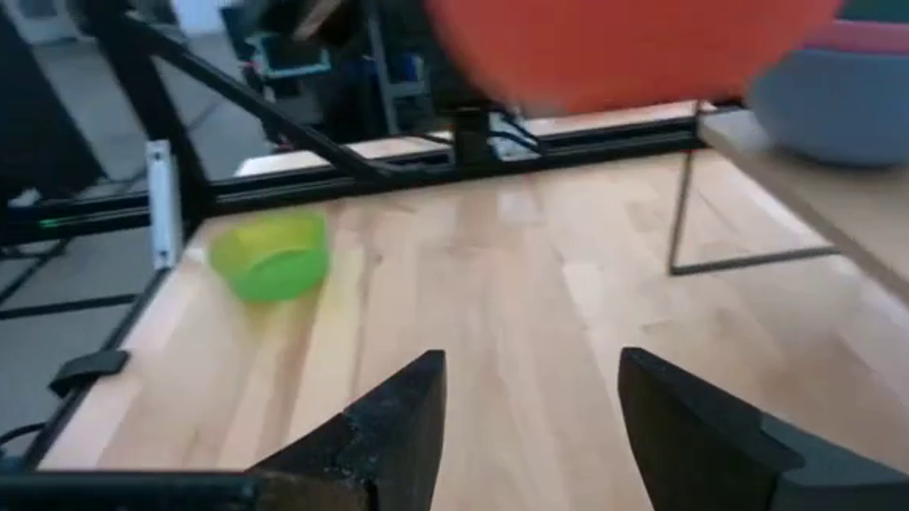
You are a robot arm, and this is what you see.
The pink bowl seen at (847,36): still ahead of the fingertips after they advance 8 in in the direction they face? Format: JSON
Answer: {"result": false}
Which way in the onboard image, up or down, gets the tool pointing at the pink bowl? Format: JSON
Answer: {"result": "up"}
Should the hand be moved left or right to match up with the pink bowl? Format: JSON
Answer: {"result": "right"}
